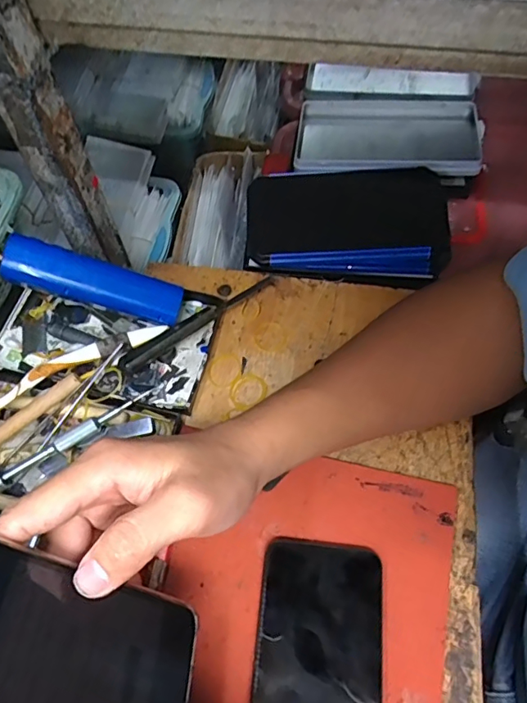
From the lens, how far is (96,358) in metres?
0.382

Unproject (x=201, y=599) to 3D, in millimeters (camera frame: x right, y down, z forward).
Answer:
(-40, 161, 324)

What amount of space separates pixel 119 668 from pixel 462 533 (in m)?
0.232

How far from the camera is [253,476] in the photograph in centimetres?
26.6

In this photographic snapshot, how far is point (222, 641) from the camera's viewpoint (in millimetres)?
313

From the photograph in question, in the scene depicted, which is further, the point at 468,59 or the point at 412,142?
the point at 412,142

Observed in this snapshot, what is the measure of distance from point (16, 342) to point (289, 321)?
225mm

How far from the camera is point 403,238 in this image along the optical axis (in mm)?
480

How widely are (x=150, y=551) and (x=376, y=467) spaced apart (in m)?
0.197

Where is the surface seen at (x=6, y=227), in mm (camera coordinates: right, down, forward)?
(-195, -94, 382)

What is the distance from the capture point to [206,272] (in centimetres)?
44.4

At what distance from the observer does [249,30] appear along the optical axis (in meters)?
0.266

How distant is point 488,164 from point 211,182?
1.000ft

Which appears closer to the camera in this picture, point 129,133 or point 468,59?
point 468,59

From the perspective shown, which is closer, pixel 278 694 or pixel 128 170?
pixel 278 694

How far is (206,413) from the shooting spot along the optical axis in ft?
1.277

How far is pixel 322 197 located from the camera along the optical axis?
1.553 ft

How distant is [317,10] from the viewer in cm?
25.1

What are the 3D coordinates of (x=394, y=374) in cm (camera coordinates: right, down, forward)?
(8.5, 1.5, 32.7)

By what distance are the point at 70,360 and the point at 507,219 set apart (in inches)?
16.49

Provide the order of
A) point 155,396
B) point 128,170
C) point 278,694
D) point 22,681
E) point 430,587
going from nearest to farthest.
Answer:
1. point 22,681
2. point 278,694
3. point 430,587
4. point 155,396
5. point 128,170

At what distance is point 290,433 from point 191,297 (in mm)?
183

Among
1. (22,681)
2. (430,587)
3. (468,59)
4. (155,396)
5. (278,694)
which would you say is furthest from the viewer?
(155,396)
